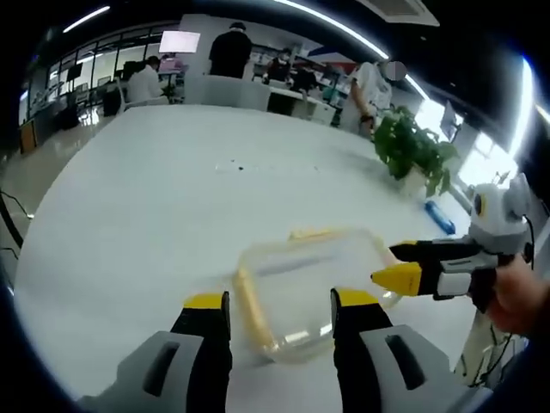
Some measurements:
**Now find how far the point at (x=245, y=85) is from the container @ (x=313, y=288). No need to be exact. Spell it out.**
Ninety-five centimetres

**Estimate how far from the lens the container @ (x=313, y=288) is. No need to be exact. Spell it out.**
Twenty-one centimetres

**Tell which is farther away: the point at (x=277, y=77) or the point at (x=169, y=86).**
The point at (x=277, y=77)

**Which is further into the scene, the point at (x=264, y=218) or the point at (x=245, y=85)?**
The point at (x=245, y=85)

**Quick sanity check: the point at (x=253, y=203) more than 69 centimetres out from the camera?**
Nope

